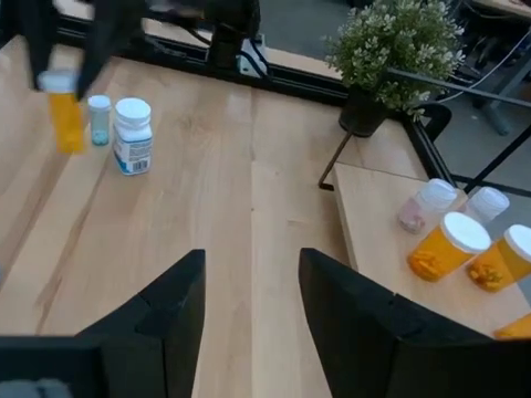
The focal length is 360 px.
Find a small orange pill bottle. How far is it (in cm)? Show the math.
Position in the image: (457, 241)
Edge pixels: (434, 228), (459, 266)
Size in pixels = sqrt((459 - 434)^2 + (266 - 228)^2) = 45 px
True size: about 4.3 cm
Depth = focal length * true size / size in pixels = 360 * 4.3 / 45 = 34.4 cm
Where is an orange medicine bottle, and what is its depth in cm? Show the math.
Position in the image: (56, 81)
Edge pixels: (55, 69), (68, 151)
Size in pixels = sqrt((68 - 55)^2 + (151 - 69)^2) = 83 px
True size: about 6.2 cm
Depth = focal length * true size / size in pixels = 360 * 6.2 / 83 = 26.9 cm
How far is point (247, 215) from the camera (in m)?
0.443
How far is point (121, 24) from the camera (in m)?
0.250
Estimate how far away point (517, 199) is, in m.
2.119
